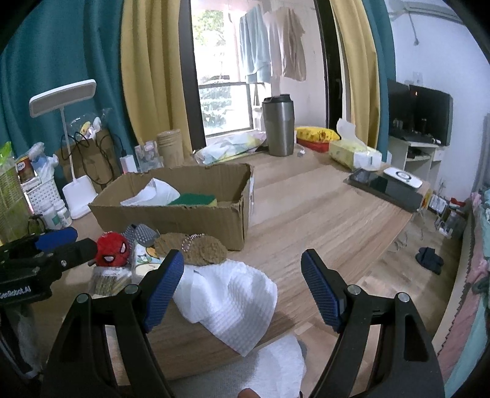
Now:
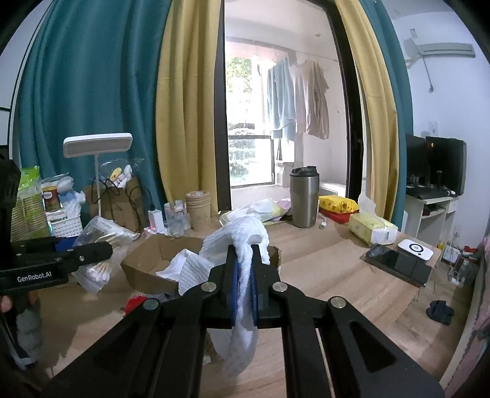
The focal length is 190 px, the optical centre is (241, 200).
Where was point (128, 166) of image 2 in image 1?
[96, 118]
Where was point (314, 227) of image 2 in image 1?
[293, 156]
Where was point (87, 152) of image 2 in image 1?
[53, 106]
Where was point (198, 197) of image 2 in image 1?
[168, 135]
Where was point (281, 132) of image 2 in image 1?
[256, 75]
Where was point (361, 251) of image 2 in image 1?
[344, 175]
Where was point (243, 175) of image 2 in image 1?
[220, 125]
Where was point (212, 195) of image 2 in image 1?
[184, 134]
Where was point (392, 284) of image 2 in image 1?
[382, 208]
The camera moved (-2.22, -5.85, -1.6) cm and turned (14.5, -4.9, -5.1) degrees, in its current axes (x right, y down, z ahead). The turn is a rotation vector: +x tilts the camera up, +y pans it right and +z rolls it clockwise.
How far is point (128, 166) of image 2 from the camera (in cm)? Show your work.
Same point in image 1: (96, 118)
Lens distortion: too large to triangulate
Depth by eye ≈ 48.7 cm
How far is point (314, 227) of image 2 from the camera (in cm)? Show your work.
Same point in image 1: (293, 156)
Lens distortion: too large to triangulate
Depth by eye ≈ 51.7 cm
